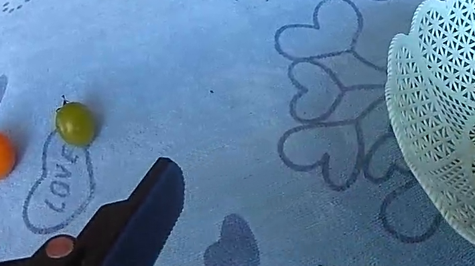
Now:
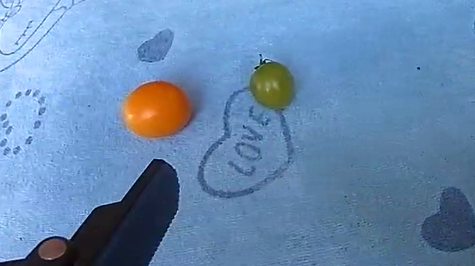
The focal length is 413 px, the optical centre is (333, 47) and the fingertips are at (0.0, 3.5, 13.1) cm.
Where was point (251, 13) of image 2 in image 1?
[71, 50]
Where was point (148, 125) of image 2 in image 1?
out of view
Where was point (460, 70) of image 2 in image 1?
[253, 88]
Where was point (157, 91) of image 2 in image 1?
out of view
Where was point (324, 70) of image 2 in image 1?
[127, 102]
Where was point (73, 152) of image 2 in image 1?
out of view
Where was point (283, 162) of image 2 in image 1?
[86, 197]
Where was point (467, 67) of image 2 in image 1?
[261, 85]
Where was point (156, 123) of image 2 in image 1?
out of view
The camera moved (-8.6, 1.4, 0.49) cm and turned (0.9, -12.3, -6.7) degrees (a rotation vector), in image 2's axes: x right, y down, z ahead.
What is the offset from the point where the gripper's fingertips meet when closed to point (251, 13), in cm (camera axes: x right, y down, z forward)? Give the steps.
Match in image 1: (71, 50)
Lens distortion: too large to triangulate
Estimated depth ≈ 34.0 cm
Right of the camera ≈ -6.9 cm
Down from the camera ≈ -2.9 cm
Offset = (right, down, depth) - fingertips = (-6.9, -2.9, 34.0) - (0.0, 3.5, 13.1) = (-6.9, -6.4, 20.9) cm
Would the fingertips close on that exact spot? no
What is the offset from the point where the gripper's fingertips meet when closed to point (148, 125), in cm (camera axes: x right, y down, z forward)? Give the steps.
Match in image 1: out of view, so can't triangulate
Estimated depth ≈ 23.3 cm
Right of the camera ≈ -11.4 cm
Down from the camera ≈ 4.8 cm
Offset = (right, down, depth) - fingertips = (-11.4, 4.8, 23.3) - (0.0, 3.5, 13.1) = (-11.4, 1.3, 10.2) cm
Would the fingertips close on that exact spot? no
